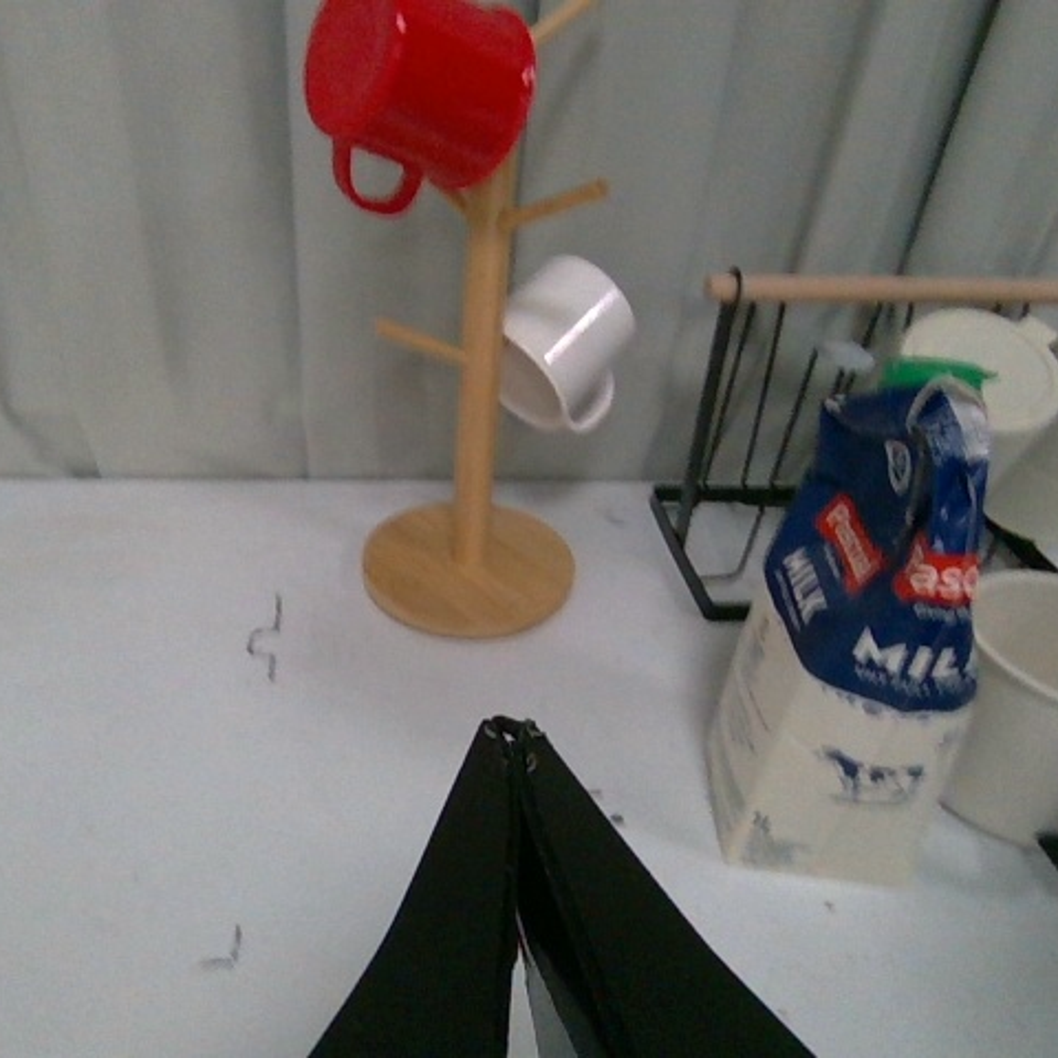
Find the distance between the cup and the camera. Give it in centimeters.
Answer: 33.4 cm.
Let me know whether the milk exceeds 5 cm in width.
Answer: Yes.
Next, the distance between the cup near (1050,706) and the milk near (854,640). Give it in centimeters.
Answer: 11.8 cm.
